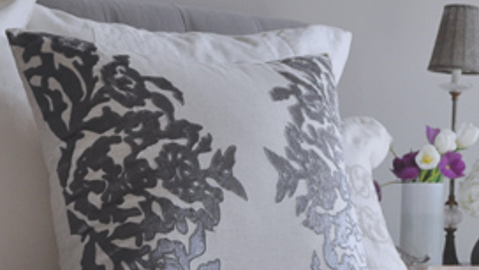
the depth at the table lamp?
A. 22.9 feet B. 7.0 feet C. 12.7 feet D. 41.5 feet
C
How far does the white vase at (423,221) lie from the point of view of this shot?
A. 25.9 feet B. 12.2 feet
B
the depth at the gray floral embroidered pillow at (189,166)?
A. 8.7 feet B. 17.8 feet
A
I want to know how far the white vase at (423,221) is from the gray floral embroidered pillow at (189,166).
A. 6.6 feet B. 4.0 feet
B
